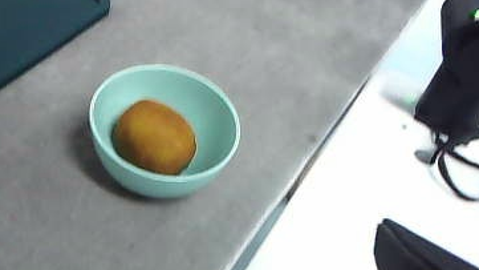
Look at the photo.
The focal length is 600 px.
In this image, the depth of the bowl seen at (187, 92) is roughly 52 centimetres.
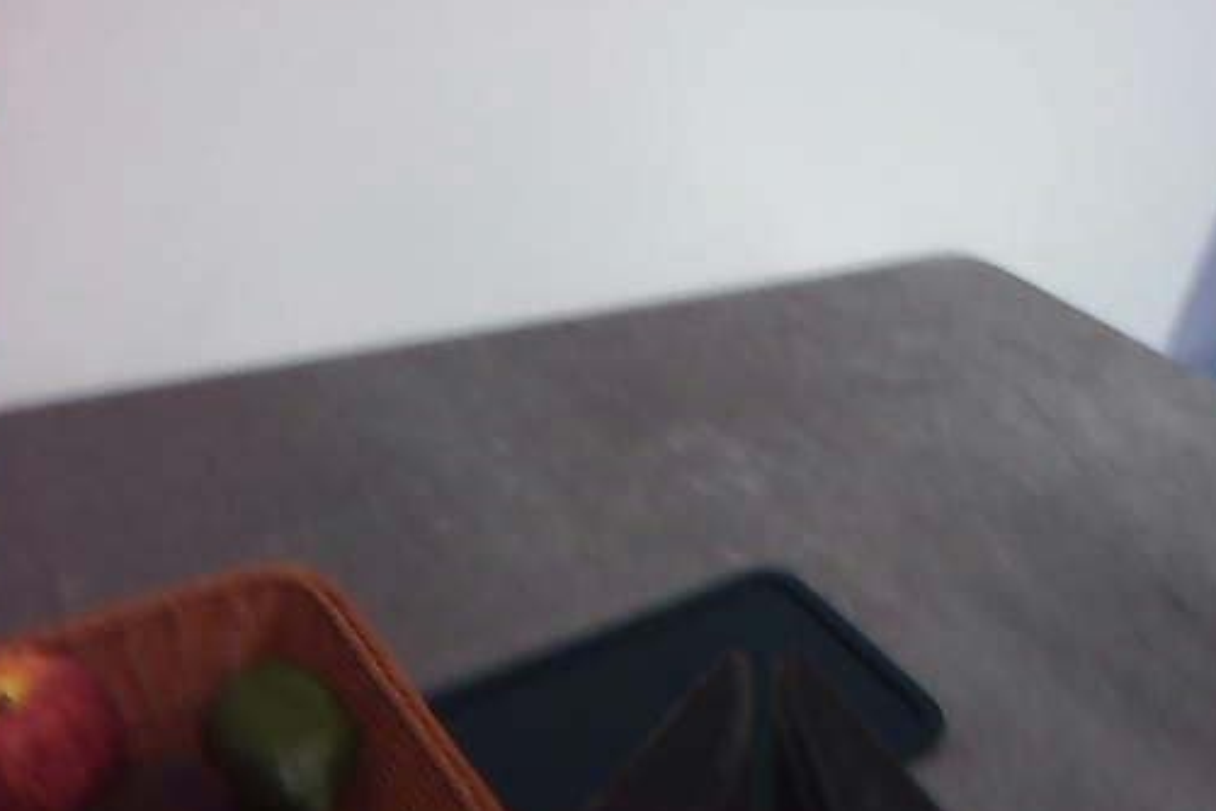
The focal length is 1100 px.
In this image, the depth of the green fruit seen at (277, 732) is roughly 46 centimetres.
